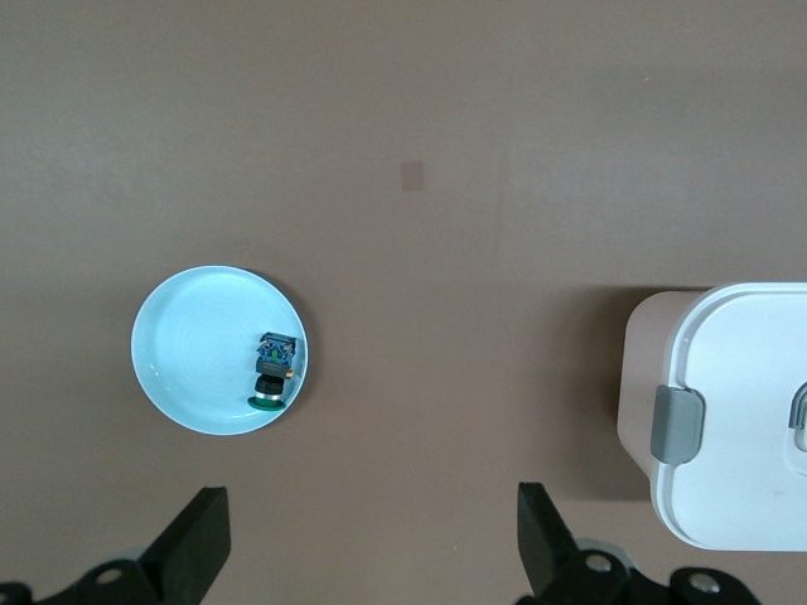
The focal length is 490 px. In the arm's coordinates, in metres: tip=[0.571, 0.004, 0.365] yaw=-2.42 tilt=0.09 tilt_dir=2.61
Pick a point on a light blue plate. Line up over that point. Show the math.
Light blue plate: at (199, 324)
Going straight down, the gripper lands at: (388, 306)
Gap right in the picture: about -0.205 m
Gap up in the picture: about -0.014 m
Picture right, in the arm's axes = (cos(yaw), sin(yaw)) = (cos(-2.42), sin(-2.42)) = (-0.751, -0.661)
Picture up, in the arm's axes = (-sin(yaw), cos(yaw)) = (0.661, -0.751)
Move = gap right * picture right + gap up * picture up = -0.205 * (-0.751, -0.661) + (-0.014) * (0.661, -0.751) = (0.145, 0.146) m
New position = tip + move = (0.571, 0.004) + (0.145, 0.146) = (0.716, 0.150) m
Distance to move = sqrt(0.145^2 + 0.146^2) = 0.206 m
Lined up to begin with (within 0.02 m)? 0.206 >= 0.02, so no
